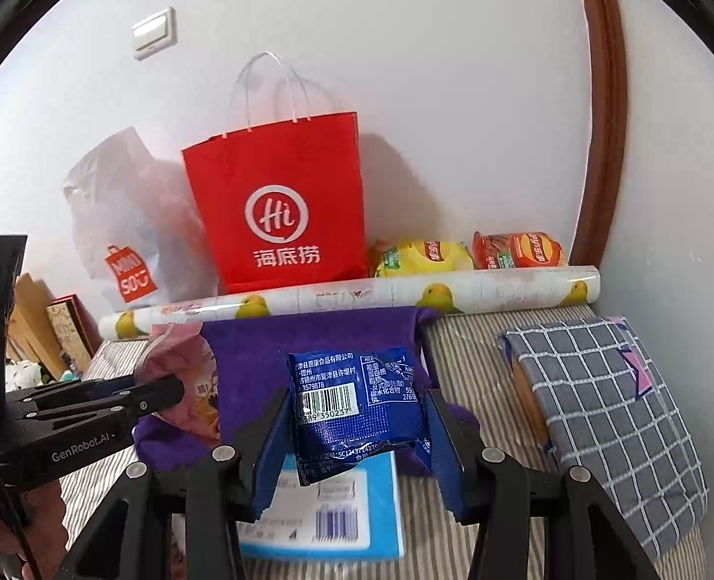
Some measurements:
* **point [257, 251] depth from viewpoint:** 42 centimeters.
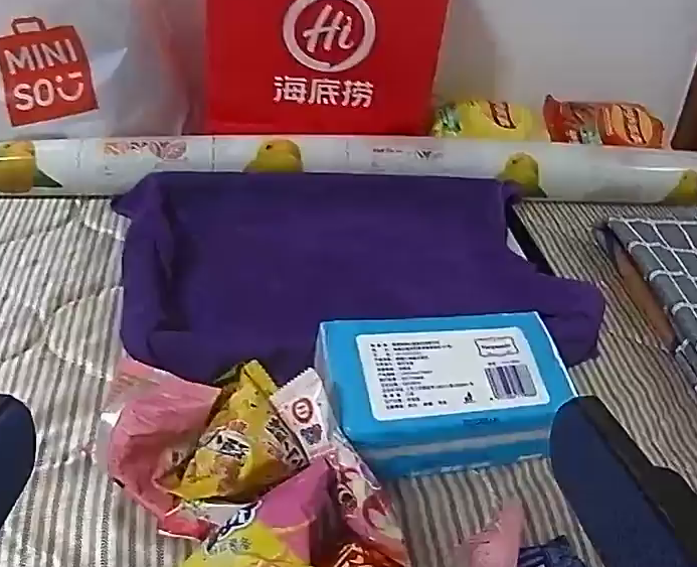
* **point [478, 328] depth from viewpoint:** 40 centimeters.
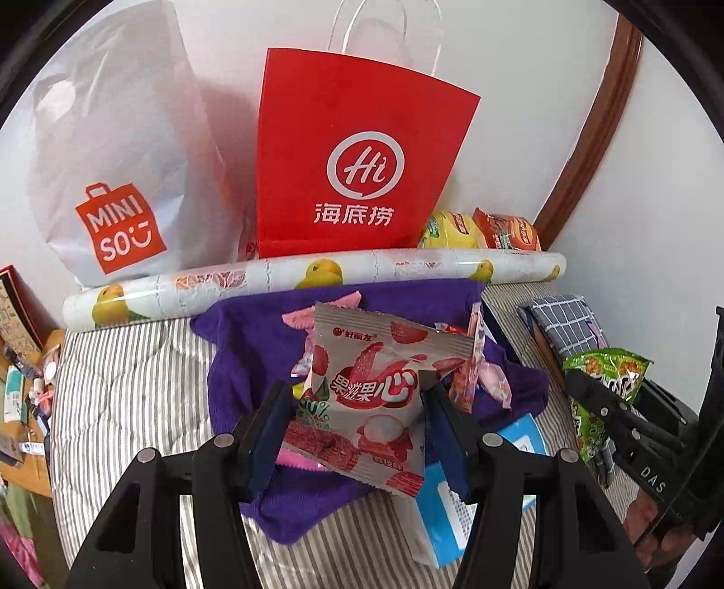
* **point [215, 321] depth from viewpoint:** 26 centimeters.
